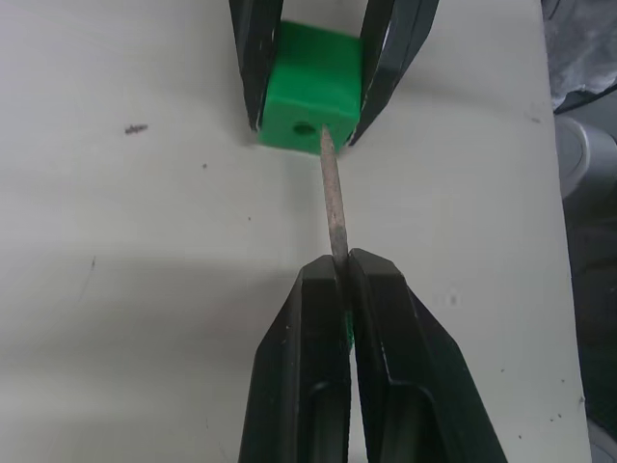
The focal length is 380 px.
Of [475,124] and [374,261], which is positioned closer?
[374,261]

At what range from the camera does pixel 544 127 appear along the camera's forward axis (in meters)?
0.156

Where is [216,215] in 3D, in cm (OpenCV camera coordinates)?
(-2.9, -0.5, 11.8)

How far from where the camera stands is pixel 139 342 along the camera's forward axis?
0.104 m

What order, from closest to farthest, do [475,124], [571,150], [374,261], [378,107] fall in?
1. [374,261]
2. [378,107]
3. [475,124]
4. [571,150]

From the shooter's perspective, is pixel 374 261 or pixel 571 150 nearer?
pixel 374 261

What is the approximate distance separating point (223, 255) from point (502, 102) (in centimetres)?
12.8

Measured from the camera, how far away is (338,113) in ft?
0.354

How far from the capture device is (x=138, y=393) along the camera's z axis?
0.100m

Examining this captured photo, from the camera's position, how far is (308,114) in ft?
0.356

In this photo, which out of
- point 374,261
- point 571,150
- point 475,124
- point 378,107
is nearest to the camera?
point 374,261

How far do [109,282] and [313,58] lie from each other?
0.284 feet

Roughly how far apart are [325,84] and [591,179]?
0.303 meters

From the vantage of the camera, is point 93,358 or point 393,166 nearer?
point 93,358

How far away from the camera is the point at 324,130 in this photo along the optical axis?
11.4cm

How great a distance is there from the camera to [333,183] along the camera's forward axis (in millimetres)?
107

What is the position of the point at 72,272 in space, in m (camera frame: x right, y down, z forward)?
(-0.067, 0.012, 0.107)

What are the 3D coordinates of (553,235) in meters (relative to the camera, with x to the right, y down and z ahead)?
(0.092, 0.002, 0.142)

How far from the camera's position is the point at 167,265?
0.365ft

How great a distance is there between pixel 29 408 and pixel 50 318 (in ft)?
0.074

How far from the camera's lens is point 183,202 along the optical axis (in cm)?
11.8

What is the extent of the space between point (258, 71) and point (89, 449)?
0.354 feet
